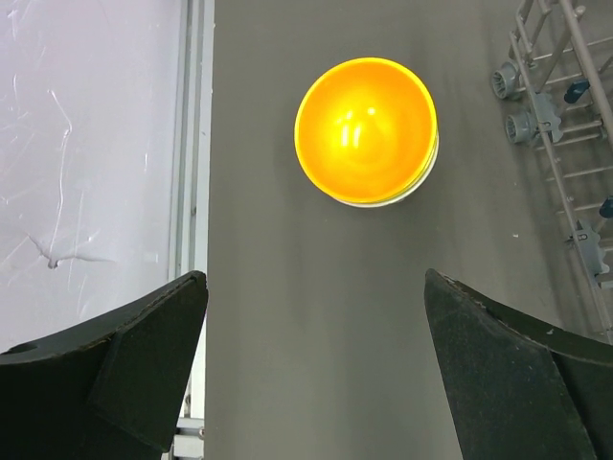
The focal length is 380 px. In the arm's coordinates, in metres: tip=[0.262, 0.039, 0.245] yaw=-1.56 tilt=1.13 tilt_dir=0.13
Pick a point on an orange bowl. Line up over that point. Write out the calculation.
Orange bowl: pixel (365, 129)
Going straight down, the gripper lands at: (379, 306)
Error right in the picture ≈ 0.005 m (measured in the arm's xy plane; from this camera angle, the point appears left of the landing spot)
Error up in the picture ≈ 0.143 m
Picture right, in the arm's axes = (cos(yaw), sin(yaw)) = (cos(-1.56), sin(-1.56)) = (0.011, -1.000)
Picture up, in the arm's axes = (-sin(yaw), cos(yaw)) = (1.000, 0.011)
Move = error right · picture right + error up · picture up = 0.005 · (0.011, -1.000) + 0.143 · (1.000, 0.011) = (0.143, -0.003) m
Target = tip + move = (0.262, 0.039) + (0.143, -0.003) = (0.405, 0.036) m
Distance to move = √(0.143² + (-0.003)²) = 0.143 m
Lined up before the move (within 0.02 m)? 0.143 ≥ 0.02, so no
